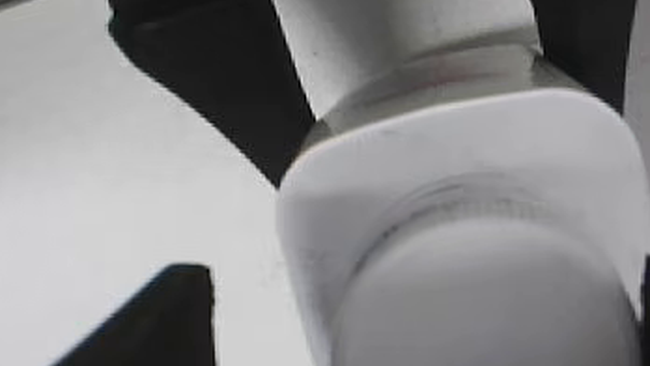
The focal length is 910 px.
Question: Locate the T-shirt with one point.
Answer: no T-shirt in this image

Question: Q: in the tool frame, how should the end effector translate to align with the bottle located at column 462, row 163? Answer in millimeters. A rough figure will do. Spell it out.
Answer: right by five millimetres, up by fifteen millimetres

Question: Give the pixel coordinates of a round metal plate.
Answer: no round metal plate in view

